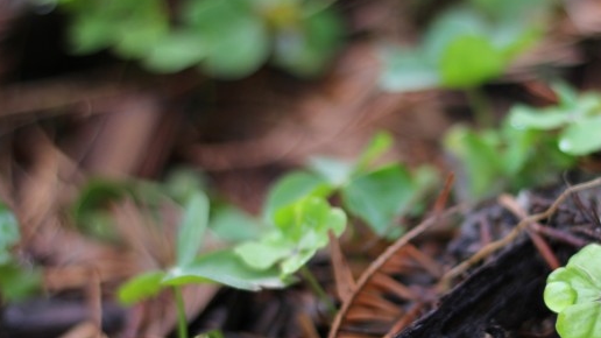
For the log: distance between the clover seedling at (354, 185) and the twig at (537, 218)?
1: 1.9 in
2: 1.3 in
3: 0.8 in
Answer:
1: 1.9 in
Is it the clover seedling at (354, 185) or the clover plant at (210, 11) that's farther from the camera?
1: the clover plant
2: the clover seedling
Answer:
1: the clover plant
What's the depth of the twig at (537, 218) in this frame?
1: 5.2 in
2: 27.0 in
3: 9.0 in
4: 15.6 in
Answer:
3: 9.0 in
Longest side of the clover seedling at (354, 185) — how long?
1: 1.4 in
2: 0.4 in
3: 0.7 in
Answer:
1: 1.4 in
